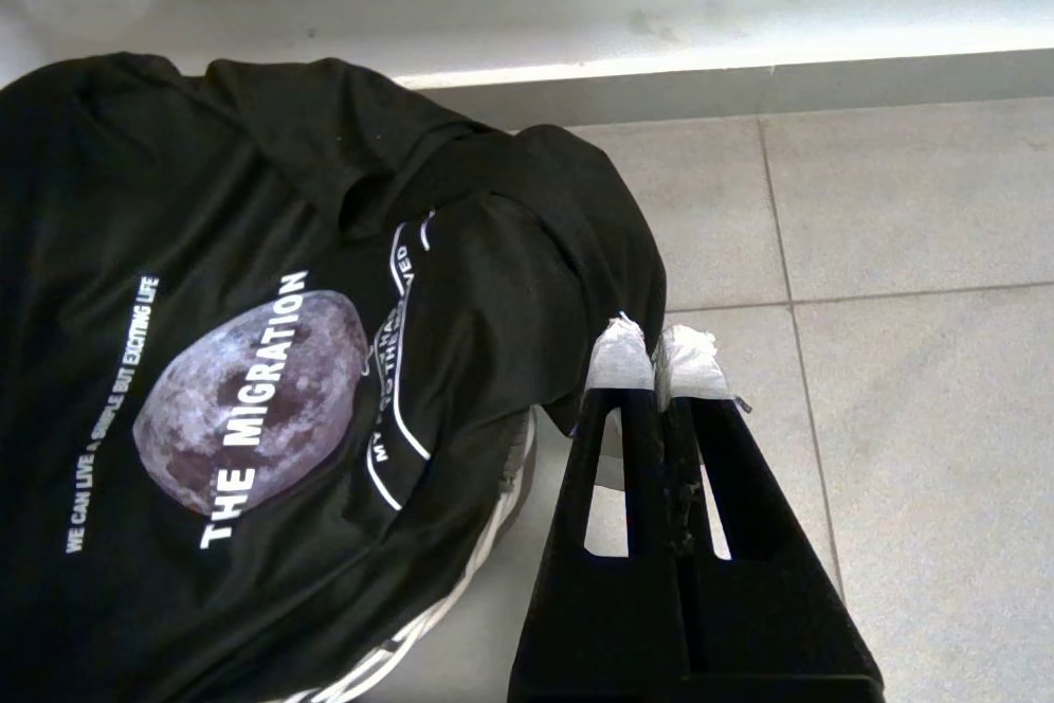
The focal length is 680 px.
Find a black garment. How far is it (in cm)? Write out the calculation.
Location: (169, 215)
Endpoints: (288, 65), (288, 692)
Apparent size = 692 - 65 = 627 px
Actual size: about 31.2 cm
Depth = focal length * actual size / apparent size = 680 * 31.2 / 627 = 33.8 cm
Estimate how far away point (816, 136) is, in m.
0.753
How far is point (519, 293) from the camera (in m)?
0.254
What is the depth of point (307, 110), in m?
0.355
